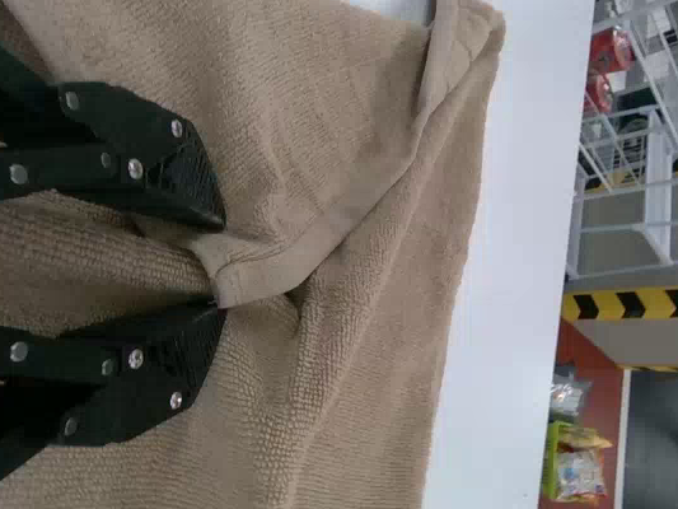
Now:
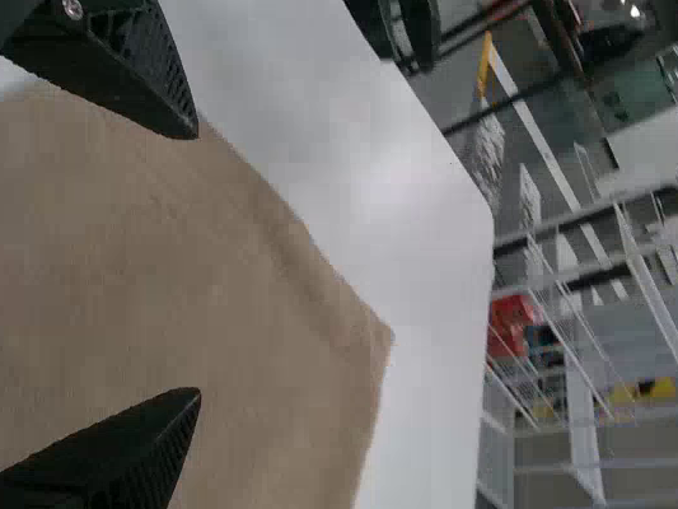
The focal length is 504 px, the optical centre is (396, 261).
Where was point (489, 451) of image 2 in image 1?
hidden
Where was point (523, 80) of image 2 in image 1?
out of view
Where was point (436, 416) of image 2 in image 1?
[543, 74]
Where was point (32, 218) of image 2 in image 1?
out of view
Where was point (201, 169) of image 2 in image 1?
out of view
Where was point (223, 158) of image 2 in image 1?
out of view
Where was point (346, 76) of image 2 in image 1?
out of view
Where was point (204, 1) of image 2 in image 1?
out of view
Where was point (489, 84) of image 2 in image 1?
out of view
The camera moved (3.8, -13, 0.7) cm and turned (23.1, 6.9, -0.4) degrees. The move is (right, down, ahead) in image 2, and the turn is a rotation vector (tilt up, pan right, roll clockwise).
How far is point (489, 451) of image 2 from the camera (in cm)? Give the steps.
In image 1: hidden, so can't triangulate
Estimated depth ≈ 208.1 cm
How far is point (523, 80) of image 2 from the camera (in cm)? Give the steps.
In image 1: out of view, so can't triangulate
Estimated depth ≈ 567.0 cm
